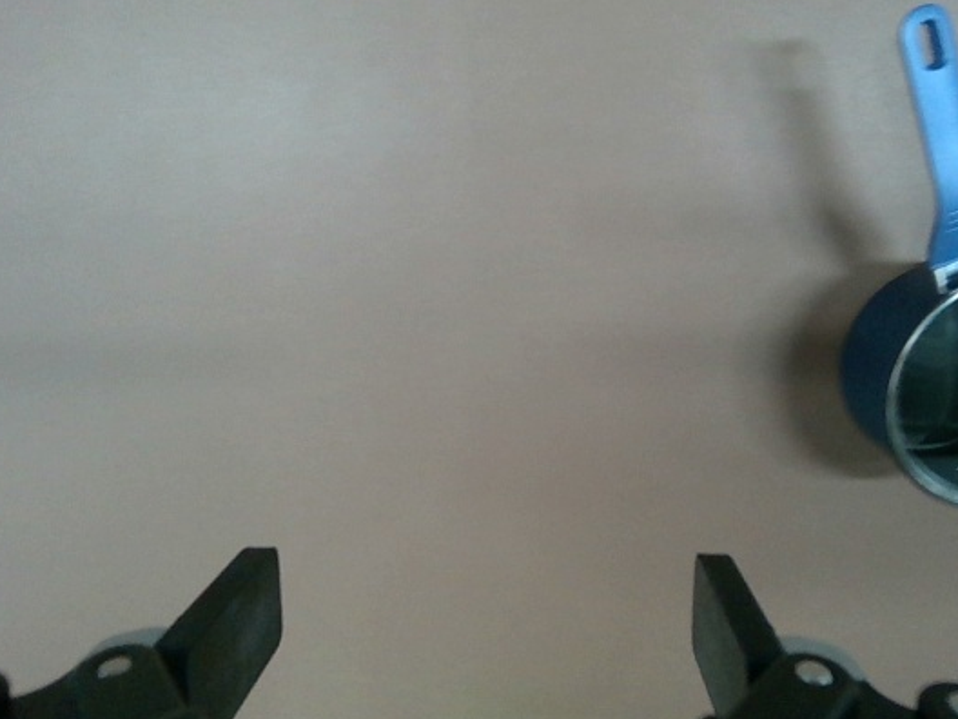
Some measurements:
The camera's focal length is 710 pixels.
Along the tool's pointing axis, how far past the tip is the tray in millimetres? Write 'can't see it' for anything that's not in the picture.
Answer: can't see it
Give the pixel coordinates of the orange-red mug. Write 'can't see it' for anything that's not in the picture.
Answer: can't see it
Along the approach axis only, how far from the fingertips to the pot in millimetres? Write 'can't see it' for anything that's not in the picture.
Answer: 330 mm forward.
